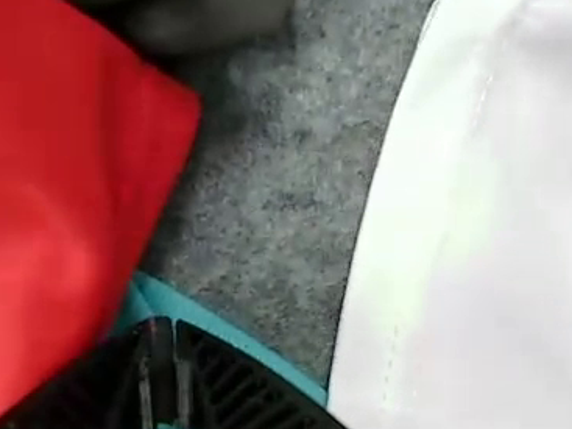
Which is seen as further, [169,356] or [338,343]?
[338,343]

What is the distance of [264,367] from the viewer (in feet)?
0.372

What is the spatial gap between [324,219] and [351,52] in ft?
0.121

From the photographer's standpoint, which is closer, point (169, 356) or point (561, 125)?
point (169, 356)

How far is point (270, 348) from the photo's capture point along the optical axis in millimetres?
157

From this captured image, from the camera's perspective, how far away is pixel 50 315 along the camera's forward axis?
113mm

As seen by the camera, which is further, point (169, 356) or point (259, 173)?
point (259, 173)

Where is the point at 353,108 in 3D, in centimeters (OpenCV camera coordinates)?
(1.4, -2.3, 15.6)

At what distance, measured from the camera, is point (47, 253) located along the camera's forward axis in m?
0.111

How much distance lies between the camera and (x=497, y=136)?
0.157 metres

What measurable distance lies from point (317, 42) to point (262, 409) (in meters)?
0.085

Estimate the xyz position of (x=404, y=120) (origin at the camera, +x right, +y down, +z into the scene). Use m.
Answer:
(0.025, -0.020, 0.153)

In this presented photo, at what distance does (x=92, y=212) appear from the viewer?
112mm

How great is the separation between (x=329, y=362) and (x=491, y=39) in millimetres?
76

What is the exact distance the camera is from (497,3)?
0.517 feet

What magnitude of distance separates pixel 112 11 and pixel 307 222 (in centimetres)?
5.9

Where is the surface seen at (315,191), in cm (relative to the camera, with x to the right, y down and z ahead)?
(0.6, -0.5, 15.3)

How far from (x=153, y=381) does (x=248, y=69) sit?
7.0 cm

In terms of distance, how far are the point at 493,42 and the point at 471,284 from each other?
0.051m

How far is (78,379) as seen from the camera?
0.353 ft

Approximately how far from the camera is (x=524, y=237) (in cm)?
15.8
